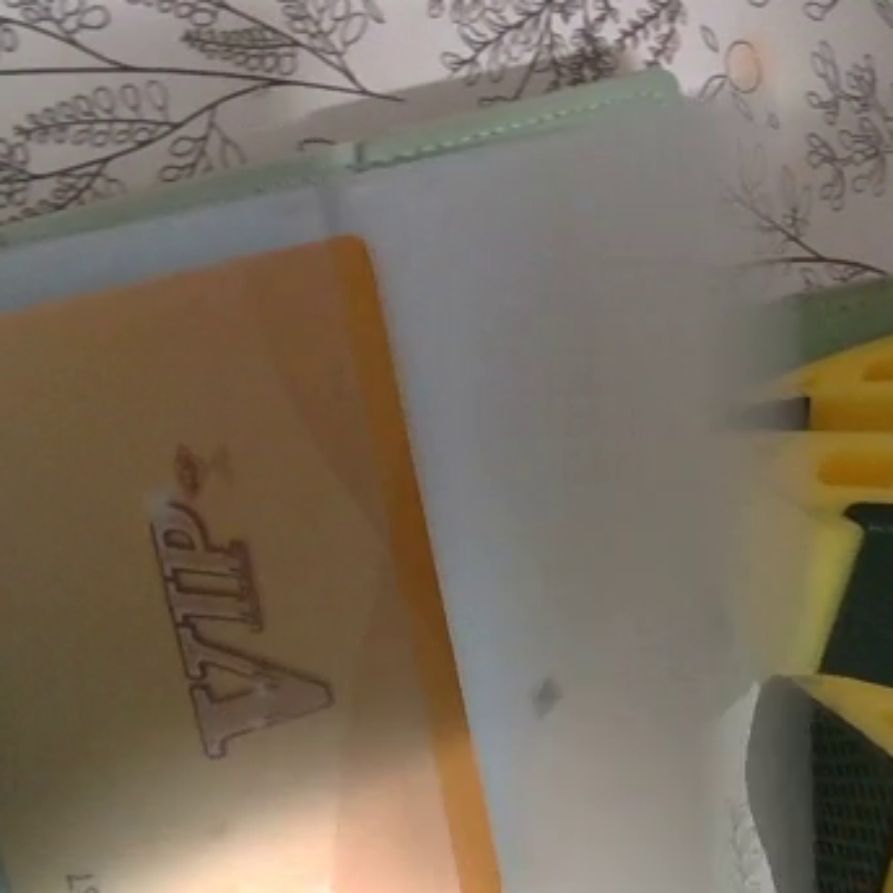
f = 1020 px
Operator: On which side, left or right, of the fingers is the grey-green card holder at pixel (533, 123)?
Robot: right
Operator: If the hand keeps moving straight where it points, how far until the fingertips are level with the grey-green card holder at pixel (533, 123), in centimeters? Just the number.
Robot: 7.0
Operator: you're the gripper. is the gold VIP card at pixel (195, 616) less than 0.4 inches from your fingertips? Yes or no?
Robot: No.
